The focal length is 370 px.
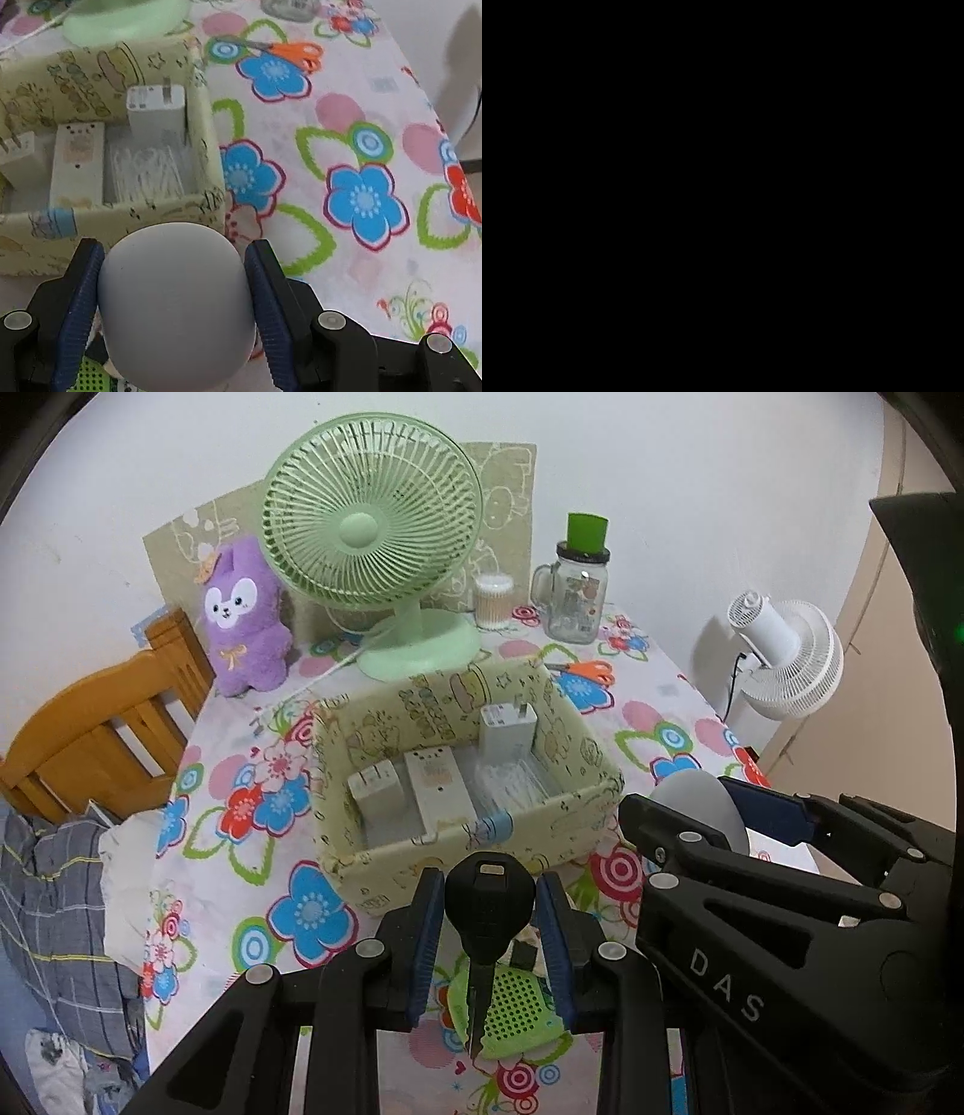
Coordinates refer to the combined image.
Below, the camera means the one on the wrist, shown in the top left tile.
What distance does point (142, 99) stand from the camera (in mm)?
280

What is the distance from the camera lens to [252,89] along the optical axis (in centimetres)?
37.4

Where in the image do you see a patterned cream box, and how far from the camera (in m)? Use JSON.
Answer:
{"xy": [31, 231], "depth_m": 0.186}

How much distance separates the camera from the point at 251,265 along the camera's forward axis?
11.1cm

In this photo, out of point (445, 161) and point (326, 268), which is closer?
point (326, 268)

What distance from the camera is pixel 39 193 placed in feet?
0.952

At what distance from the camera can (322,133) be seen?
0.350 meters

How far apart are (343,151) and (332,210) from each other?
63 mm

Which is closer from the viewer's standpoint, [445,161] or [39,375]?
[39,375]

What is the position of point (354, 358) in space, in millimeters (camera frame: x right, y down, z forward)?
(25, 34, 71)

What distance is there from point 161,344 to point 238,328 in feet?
0.076

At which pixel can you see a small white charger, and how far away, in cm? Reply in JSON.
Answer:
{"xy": [16, 164], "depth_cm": 26.3}

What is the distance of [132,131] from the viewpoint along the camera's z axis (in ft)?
0.971

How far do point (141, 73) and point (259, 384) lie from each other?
0.256 metres

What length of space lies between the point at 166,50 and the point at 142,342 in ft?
0.778

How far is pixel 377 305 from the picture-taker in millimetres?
270

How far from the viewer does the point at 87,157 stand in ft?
0.958

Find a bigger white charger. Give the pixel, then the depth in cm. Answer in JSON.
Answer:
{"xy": [155, 106], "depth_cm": 27.7}

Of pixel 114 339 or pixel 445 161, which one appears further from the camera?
pixel 445 161

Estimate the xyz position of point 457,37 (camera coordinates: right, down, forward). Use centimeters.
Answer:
(48.9, -31.7, 65.9)
